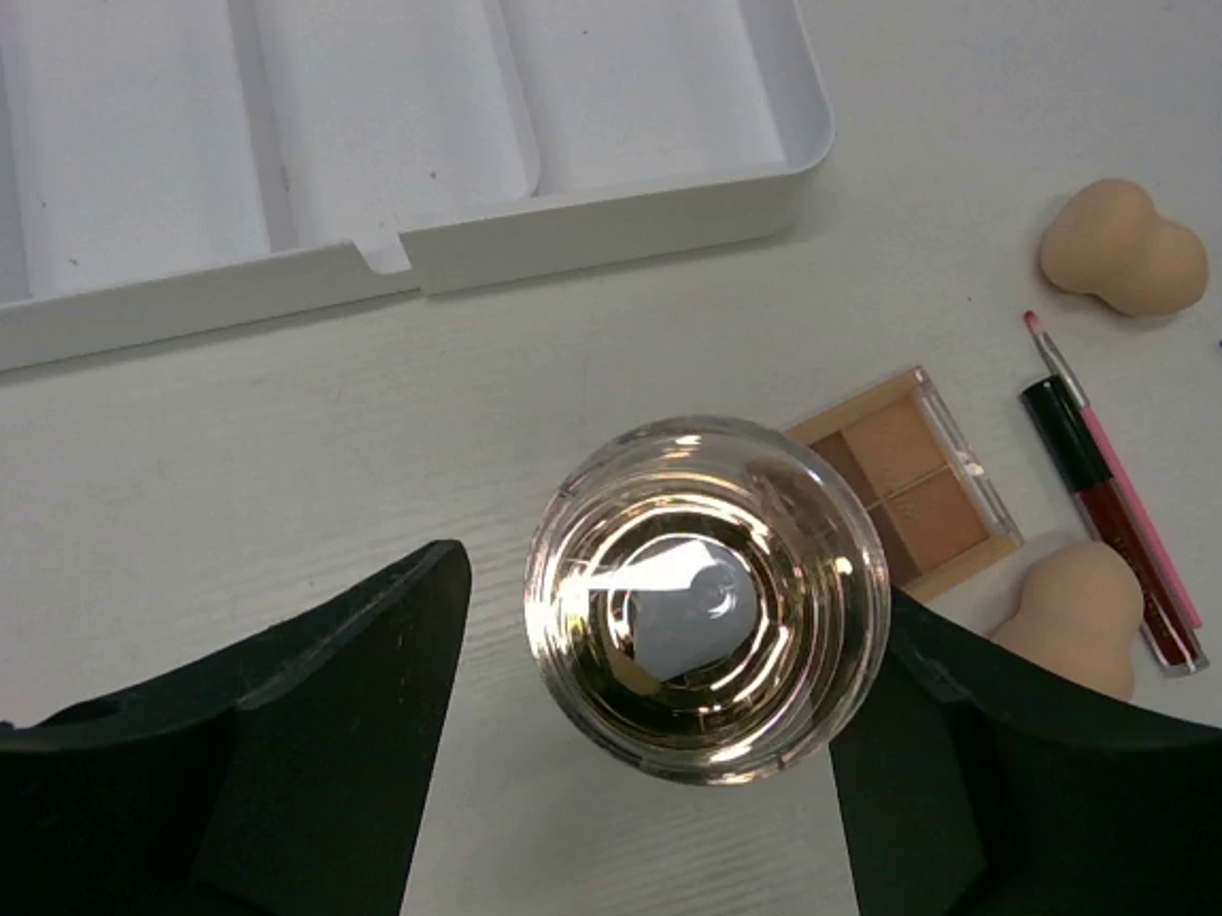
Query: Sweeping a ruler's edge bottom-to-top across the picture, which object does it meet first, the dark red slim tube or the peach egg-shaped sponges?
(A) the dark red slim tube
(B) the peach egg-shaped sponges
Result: (A)
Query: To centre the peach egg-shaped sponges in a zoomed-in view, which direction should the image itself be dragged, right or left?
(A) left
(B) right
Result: (A)
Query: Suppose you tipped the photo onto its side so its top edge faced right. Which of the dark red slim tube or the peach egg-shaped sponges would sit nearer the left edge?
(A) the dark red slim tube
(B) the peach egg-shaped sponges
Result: (A)
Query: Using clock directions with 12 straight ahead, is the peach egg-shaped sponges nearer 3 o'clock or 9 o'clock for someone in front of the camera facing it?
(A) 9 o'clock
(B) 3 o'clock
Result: (A)
